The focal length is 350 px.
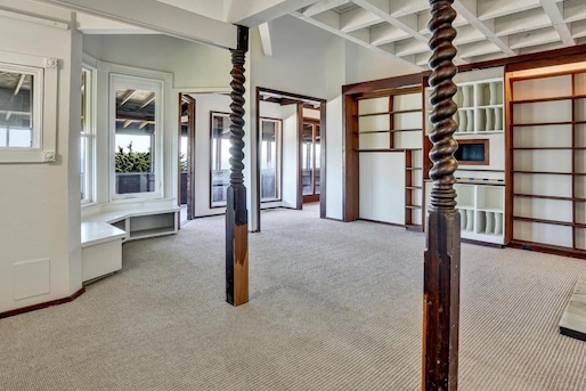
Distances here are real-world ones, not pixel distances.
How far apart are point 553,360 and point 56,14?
4.28 m

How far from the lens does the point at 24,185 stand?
2.68 meters

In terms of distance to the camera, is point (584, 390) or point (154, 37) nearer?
point (584, 390)

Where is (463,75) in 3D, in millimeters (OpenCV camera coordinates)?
(2529, -1782, 5062)

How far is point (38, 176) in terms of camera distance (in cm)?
273

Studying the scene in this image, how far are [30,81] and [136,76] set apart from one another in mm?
2590

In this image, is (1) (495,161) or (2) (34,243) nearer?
(2) (34,243)

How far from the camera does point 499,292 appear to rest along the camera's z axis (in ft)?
10.6

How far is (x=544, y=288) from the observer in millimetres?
3311

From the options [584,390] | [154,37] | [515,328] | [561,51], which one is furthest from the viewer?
[154,37]

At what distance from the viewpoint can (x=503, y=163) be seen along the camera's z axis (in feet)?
15.4

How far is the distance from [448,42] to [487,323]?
207 centimetres

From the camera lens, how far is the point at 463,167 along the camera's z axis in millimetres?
5106

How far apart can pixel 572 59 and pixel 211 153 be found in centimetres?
610

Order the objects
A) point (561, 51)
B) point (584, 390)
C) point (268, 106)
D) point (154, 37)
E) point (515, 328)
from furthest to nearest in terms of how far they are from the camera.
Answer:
point (268, 106) → point (154, 37) → point (561, 51) → point (515, 328) → point (584, 390)

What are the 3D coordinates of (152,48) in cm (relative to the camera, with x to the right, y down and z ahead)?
(-219, -229, 530)

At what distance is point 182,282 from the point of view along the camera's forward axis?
3455mm

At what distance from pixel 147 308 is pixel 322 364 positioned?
156cm

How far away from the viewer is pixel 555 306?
2913 mm

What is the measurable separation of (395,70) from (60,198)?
5.45m

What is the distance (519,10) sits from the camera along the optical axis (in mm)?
3285

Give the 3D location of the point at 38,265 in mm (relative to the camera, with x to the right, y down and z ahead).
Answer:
(-2020, 546, 2784)

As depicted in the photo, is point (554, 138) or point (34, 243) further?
point (554, 138)
